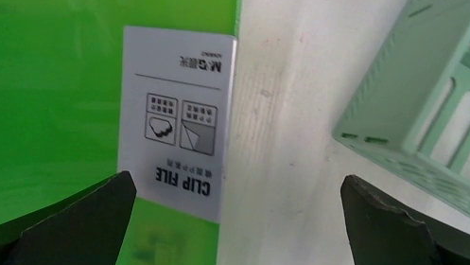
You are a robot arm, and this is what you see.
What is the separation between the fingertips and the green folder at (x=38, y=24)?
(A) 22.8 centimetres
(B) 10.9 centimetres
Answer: (B)
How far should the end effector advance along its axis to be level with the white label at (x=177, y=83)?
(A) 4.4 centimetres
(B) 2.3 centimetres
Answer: (B)
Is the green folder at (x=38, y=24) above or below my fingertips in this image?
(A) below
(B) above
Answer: (B)
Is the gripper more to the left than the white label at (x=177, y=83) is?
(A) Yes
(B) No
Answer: (B)
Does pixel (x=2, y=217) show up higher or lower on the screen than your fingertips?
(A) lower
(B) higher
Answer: (A)
